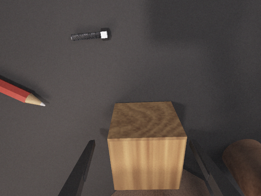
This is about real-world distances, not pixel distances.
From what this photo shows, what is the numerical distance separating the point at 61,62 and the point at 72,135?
2.45 inches

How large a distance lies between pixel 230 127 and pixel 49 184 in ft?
0.590

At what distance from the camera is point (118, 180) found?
0.317ft

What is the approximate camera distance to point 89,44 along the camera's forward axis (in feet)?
0.334

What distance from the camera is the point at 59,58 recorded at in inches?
4.18

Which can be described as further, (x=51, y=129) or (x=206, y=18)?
(x=51, y=129)

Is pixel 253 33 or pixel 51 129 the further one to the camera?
pixel 51 129

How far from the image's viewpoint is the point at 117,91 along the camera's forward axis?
116 mm

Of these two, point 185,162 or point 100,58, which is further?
point 185,162

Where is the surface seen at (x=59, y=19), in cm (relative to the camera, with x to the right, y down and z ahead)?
(-4.3, -4.7, 9.5)

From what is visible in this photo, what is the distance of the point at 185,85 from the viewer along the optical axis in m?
0.113

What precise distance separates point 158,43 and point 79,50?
2.01 inches

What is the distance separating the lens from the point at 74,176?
0.087 meters

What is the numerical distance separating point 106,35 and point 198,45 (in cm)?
5.8

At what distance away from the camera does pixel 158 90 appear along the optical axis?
0.377 feet

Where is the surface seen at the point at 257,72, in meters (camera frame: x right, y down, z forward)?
(0.087, -0.017, 0.108)

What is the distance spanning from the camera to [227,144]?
0.448 feet
